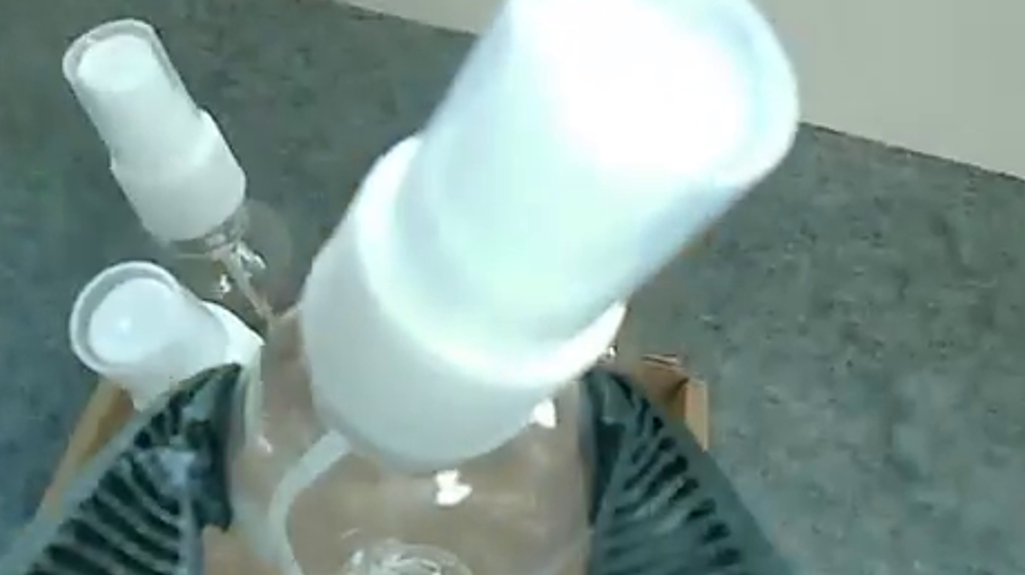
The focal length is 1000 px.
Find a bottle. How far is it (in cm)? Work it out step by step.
Pixel: (223, 241)
Edge pixels: (135, 208), (228, 146)
Size in pixels = √((228 - 135)² + (208 - 146)²) = 112 px
Real size ≈ 2.2 cm
Depth = focal length × real size / size in pixels = 1000 × 2.2 / 112 = 19.6 cm
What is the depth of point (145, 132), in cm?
18.5
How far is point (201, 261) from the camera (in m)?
0.211
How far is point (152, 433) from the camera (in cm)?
10.1
